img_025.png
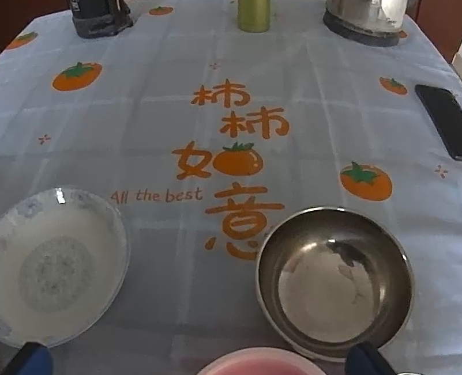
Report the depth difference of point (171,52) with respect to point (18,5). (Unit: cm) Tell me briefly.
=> I'd say -152.5 cm.
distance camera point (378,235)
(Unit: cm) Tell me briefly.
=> Roughly 27.4 cm.
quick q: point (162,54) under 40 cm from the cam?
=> no
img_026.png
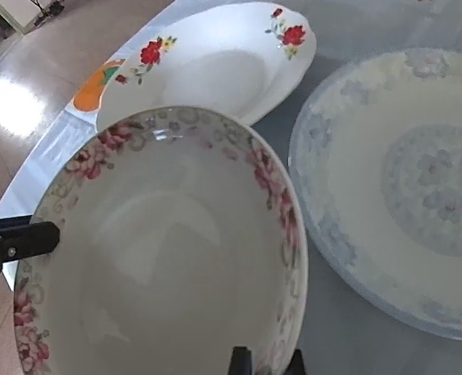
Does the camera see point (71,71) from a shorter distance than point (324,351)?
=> no
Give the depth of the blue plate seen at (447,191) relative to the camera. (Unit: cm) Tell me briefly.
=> 15.9 cm from the camera.
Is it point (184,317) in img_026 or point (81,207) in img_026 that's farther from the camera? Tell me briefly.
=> Point (81,207) in img_026 is deeper.
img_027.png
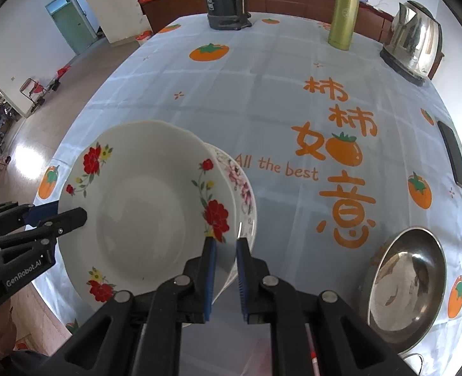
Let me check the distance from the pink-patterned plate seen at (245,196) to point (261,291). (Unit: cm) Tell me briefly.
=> Looks like 10.4 cm.
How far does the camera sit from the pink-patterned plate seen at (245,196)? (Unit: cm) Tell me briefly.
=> About 17.1 cm.
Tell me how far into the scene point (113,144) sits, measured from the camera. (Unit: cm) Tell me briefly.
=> I'd estimate 15.1 cm.
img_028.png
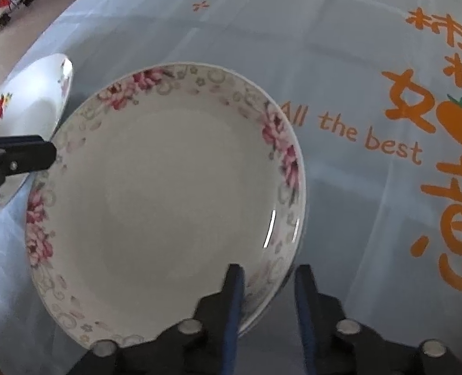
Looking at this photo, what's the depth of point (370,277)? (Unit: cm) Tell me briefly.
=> Somewhere near 13.6 cm.
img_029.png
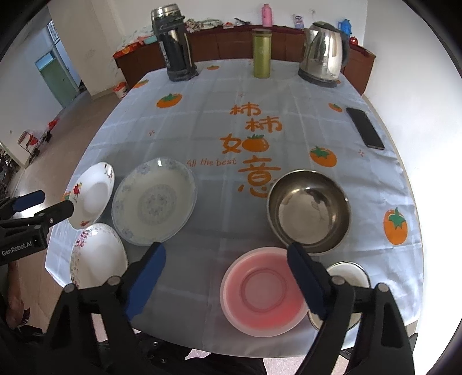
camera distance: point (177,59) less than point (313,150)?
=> no
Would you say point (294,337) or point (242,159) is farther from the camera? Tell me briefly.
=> Point (242,159) is further away.
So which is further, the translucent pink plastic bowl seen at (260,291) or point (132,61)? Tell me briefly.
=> Point (132,61) lies farther out.
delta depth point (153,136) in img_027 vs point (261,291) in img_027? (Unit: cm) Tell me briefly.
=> Roughly 7.4 cm farther from the camera.
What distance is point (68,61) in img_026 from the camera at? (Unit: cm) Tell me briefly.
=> Somewhere near 262.2 cm.
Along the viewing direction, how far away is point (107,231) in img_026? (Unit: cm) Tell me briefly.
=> Point (107,231) in img_026 sits about 18.9 cm away.
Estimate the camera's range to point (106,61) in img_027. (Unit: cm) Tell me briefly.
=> 232.2 cm from the camera.
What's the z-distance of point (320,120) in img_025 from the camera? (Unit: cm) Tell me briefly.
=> It's roughly 44.9 cm from the lens.
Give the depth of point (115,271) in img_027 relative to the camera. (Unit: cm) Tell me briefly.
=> The camera is 14.5 cm from point (115,271) in img_027.
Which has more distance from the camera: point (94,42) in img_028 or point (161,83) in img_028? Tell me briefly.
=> That would be point (94,42) in img_028.
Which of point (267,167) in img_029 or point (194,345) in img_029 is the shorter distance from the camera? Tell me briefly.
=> Point (194,345) in img_029 is closer.
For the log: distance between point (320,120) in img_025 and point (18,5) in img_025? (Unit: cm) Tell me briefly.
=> Somewhere around 272.3 cm.
